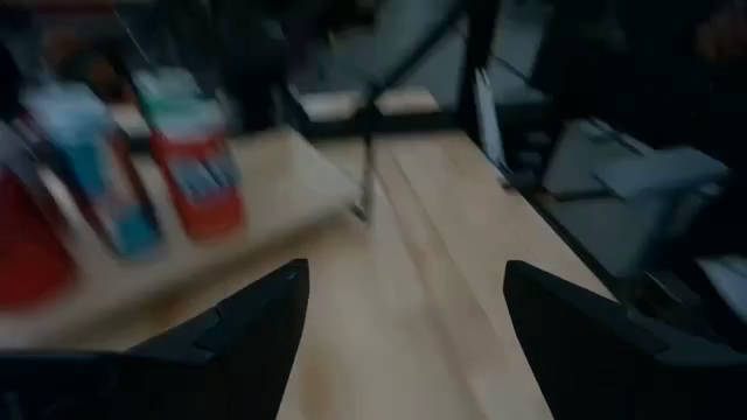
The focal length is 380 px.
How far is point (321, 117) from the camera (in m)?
0.682
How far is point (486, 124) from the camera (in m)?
0.635
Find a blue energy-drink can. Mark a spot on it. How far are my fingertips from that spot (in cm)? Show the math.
Where the fingertips would meet: pixel (411, 279), depth ≈ 11.0 cm
Blue energy-drink can: pixel (89, 151), depth ≈ 29.2 cm
Forward = object depth - fingertip depth = 29.2 - 11.0 = 18.2 cm
Right of the fingertips ≈ -23.4 cm
Down from the fingertips ≈ -6.8 cm
Distance = √(forward² + right² + down²) = √(18.2² + (-23.4)² + (-6.8)²) = 30.4 cm
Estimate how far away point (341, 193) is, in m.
0.465
